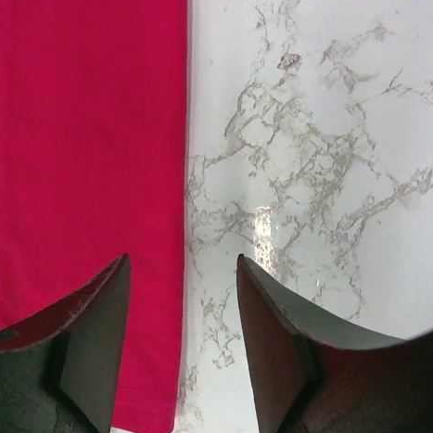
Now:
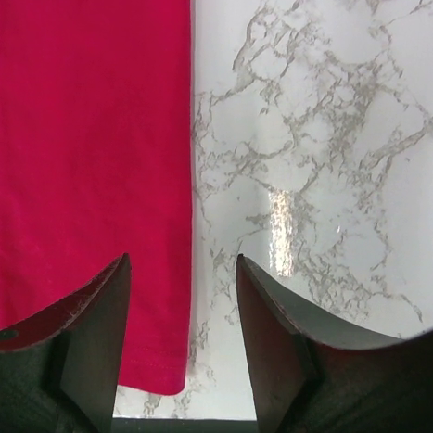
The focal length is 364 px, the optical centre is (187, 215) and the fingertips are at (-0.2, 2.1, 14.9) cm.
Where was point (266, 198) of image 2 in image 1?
[253, 254]
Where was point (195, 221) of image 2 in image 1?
[187, 272]
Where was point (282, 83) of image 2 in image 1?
[269, 150]
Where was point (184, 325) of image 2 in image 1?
[174, 371]
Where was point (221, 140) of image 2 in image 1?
[212, 199]
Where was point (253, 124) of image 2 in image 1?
[242, 186]
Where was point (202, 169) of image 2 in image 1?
[194, 225]
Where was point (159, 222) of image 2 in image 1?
[154, 274]
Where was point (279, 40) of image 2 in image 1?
[267, 111]
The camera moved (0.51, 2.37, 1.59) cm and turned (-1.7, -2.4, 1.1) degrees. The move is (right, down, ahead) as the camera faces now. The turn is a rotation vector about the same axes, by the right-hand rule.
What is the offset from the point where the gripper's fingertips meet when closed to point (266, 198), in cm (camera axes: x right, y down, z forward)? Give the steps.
Same point in image 1: (253, 254)
Lens distortion: small
With the camera's turn undone = (253, 254) rotated by (1.7, 2.4, -1.1) degrees = (269, 242)
Parallax in y = 242 − 198 = 44 px
Pixels from centre = 242 − 215 = 27 px
Depth = (focal length × move down − pixels from centre × move ahead) / parallax = (364 × 2.37 − 27 × 1.59) / 44 = (862.68 − 42.93) / 44 = 819.75 / 44 = 18.6 cm
Right of the camera = (x − centre x) × depth / focal length = (266 − 187) × 18.6 / 364 = 4.0 cm
Down from the camera = (y − centre y) × depth / focal length = (198 − 215) × 18.6 / 364 = -0.9 cm
Offset = (right, down, depth) − fingertips = (4.0, -0.9, 18.6) − (-0.2, 2.1, 14.9) = (4.2, -3.0, 3.7) cm
Between the fingers? no
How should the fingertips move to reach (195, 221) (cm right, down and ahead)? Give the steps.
Same point in image 1: (187, 272)
Lens distortion: small
With the camera's turn undone = (187, 272) rotated by (1.7, 2.4, -1.1) degrees = (203, 261)
Parallax in y = 261 − 221 = 40 px
Pixels from centre = 261 − 215 = 46 px
Depth = (focal length × move down − pixels from centre × move ahead) / parallax = (364 × 2.37 − 46 × 1.59) / 40 = (862.68 − 73.14) / 40 = 789.54 / 40 = 19.7 cm
Right of the camera = (x − centre x) × depth / focal length = (195 − 187) × 19.7 / 364 = 0.4 cm
Down from the camera = (y − centre y) × depth / focal length = (221 − 215) × 19.7 / 364 = 0.3 cm
Offset = (right, down, depth) − fingertips = (0.4, 0.3, 19.7) − (-0.2, 2.1, 14.9) = (0.6, -1.8, 4.8) cm
Between the fingers? no
